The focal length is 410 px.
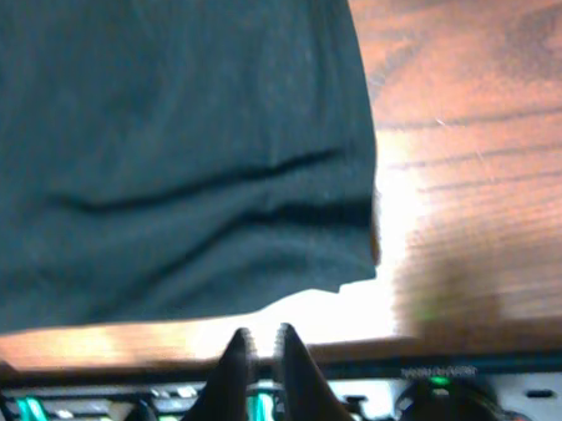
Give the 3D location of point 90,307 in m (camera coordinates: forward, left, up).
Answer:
(0.333, 0.161, -0.081)

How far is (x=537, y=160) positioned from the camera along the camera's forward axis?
24.0 centimetres

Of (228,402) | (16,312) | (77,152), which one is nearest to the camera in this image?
(228,402)

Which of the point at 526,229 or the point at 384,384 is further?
the point at 384,384

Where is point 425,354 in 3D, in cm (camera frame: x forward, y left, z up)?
(29.1, -10.2, -10.2)

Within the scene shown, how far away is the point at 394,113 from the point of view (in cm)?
24.9

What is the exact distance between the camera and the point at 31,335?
0.376m

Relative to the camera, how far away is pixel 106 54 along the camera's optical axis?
0.909 feet

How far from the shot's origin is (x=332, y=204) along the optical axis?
272mm

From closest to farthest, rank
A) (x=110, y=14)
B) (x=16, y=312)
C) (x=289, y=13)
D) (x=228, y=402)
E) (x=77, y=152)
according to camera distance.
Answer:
1. (x=228, y=402)
2. (x=289, y=13)
3. (x=110, y=14)
4. (x=77, y=152)
5. (x=16, y=312)

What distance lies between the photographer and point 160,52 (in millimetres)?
269

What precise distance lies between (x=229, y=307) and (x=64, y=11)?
0.804 ft

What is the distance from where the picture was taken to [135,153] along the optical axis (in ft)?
0.965

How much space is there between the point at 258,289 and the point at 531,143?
0.651 ft

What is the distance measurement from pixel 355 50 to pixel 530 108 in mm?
104

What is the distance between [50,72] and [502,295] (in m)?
0.352

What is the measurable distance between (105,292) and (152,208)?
0.088 meters

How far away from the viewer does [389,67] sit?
0.794 feet

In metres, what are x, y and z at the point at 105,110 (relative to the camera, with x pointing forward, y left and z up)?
(0.289, 0.129, 0.074)

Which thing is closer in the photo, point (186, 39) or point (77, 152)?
point (186, 39)

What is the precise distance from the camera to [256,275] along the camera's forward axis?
29.8cm

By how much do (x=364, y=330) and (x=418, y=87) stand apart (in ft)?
0.556

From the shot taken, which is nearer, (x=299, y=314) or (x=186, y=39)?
(x=186, y=39)
